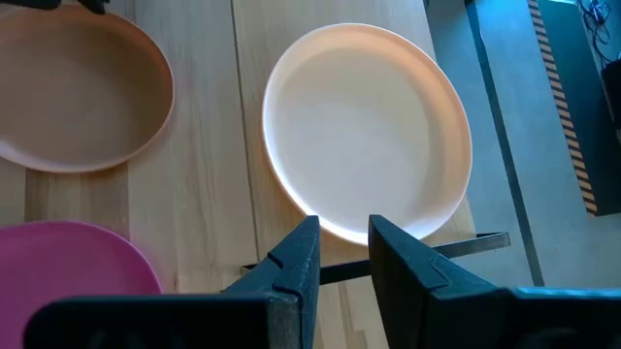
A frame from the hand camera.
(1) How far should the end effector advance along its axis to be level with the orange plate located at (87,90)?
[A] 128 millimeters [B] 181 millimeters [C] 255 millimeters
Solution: [C] 255 millimeters
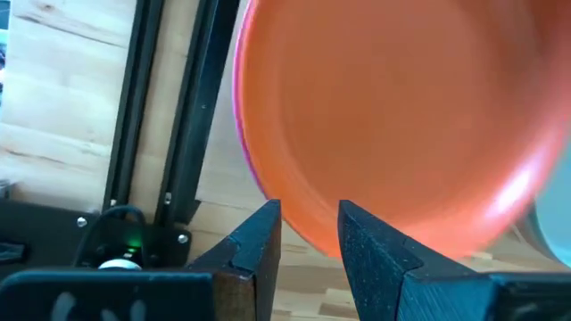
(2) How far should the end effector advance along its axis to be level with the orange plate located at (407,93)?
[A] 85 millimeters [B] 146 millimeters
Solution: [A] 85 millimeters
